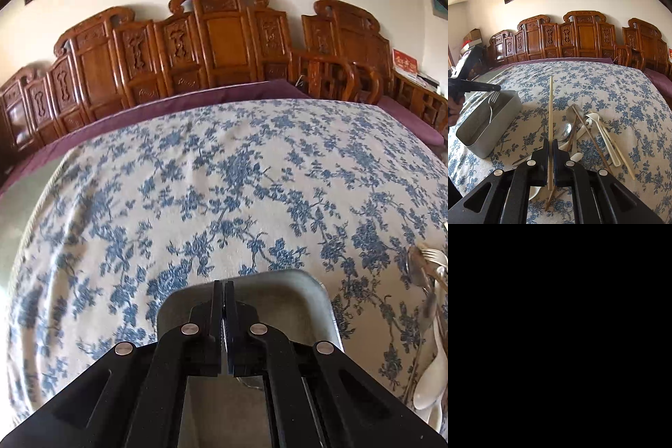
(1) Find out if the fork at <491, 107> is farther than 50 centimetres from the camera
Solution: No
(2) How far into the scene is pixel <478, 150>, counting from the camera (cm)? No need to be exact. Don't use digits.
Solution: Sixteen centimetres
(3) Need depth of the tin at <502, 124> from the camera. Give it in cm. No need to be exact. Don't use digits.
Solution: Twenty-three centimetres
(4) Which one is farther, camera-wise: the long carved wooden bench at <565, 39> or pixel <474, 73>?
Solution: Pixel <474, 73>
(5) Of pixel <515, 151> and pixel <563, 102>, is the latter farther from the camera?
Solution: Yes
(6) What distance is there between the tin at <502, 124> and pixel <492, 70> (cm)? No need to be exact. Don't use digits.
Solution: One hundred sixty-two centimetres
